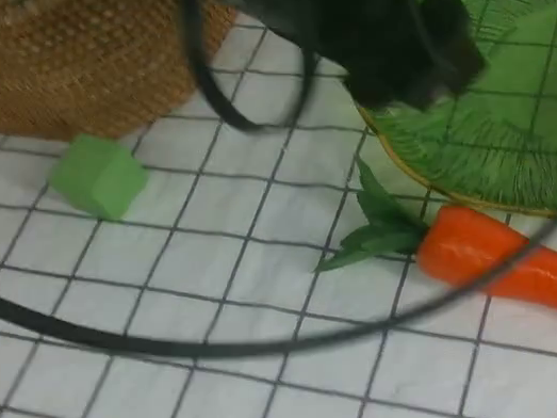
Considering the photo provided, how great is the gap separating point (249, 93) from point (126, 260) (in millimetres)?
133

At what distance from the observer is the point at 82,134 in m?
0.587

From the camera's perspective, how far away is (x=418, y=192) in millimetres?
538

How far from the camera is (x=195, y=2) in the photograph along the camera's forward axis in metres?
0.337

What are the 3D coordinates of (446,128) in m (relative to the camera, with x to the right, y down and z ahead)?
(0.098, -0.047, 0.558)

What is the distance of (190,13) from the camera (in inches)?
13.54

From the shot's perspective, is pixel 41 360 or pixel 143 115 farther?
pixel 143 115

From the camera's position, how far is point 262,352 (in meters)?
0.503

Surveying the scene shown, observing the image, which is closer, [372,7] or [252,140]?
[372,7]

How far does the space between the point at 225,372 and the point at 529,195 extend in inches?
7.37

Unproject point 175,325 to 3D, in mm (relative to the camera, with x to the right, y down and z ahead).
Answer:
(-55, 63, 540)

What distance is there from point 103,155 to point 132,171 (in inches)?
0.90

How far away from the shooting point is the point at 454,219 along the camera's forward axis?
1.560 ft

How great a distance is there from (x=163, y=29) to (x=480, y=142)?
19.8cm

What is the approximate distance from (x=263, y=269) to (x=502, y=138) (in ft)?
0.507

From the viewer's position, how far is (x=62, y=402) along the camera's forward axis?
53.6 centimetres

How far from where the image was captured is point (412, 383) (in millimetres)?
477

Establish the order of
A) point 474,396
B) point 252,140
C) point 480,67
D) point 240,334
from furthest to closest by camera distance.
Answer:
point 252,140 > point 240,334 > point 474,396 > point 480,67

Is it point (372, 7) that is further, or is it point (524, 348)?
point (524, 348)

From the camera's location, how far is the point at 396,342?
0.492m

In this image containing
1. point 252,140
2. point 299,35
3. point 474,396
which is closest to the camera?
point 299,35

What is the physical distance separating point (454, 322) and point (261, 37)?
256 mm

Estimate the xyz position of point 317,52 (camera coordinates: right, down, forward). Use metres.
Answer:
(0.014, -0.058, 0.356)
